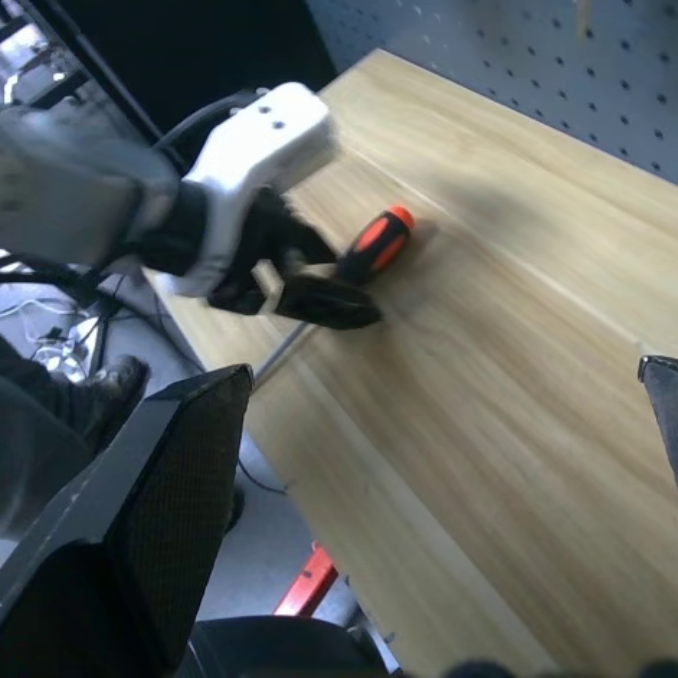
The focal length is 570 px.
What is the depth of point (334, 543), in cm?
29.6
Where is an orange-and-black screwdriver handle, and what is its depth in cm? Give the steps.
Location: (382, 239)
Edges: (360, 232), (390, 261)
Span in the image = sqrt((390 - 360)^2 + (261 - 232)^2) = 42 px
Real span ≈ 2.7 cm
Distance = focal length * real span / span in the image = 570 * 2.7 / 42 = 36.6 cm
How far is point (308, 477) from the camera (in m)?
0.320
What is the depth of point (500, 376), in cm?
31.2
